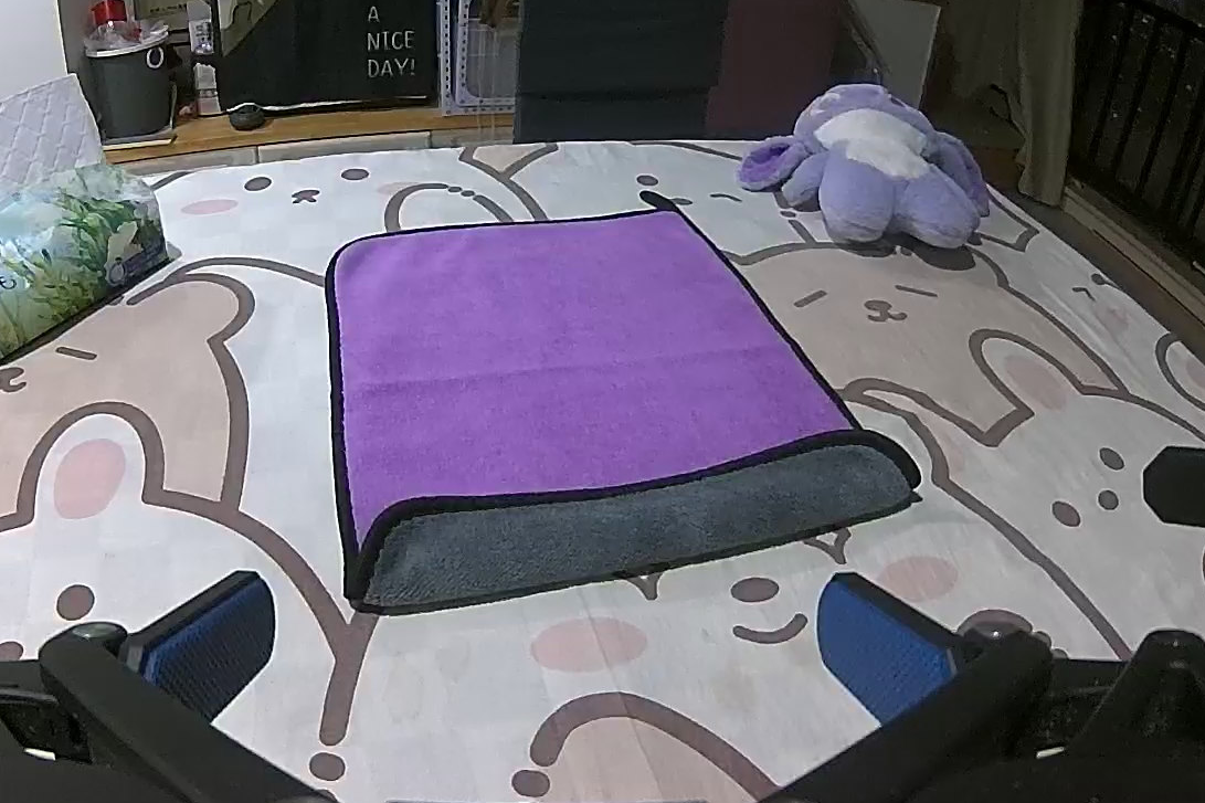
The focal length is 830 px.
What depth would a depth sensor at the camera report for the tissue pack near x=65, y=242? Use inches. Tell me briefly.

Close to 18.8 inches.

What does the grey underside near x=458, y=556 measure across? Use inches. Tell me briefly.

Looks like 1.5 inches.

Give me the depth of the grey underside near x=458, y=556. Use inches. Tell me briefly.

That's 14.1 inches.

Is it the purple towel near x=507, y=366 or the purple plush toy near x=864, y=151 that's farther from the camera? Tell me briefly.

My answer is the purple plush toy.

